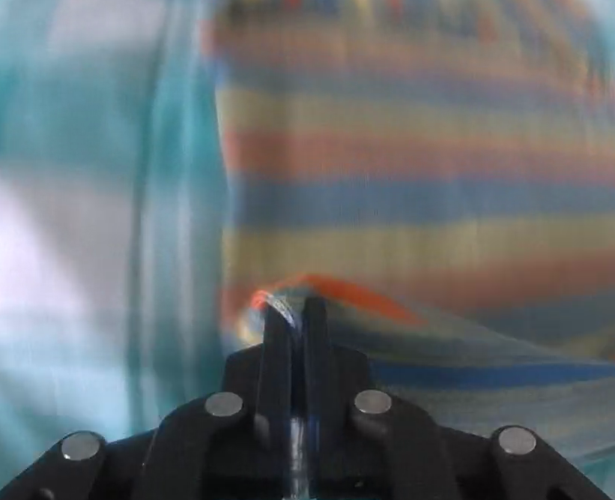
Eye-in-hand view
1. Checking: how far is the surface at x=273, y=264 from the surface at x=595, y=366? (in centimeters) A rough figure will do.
~18 cm.
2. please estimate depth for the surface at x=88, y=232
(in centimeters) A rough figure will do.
~19 cm.
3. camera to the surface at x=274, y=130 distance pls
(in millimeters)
~236 mm.
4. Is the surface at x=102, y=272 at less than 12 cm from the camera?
No.
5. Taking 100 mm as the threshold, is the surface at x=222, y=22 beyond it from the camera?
Yes.
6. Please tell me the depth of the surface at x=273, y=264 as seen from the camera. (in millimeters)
~207 mm.
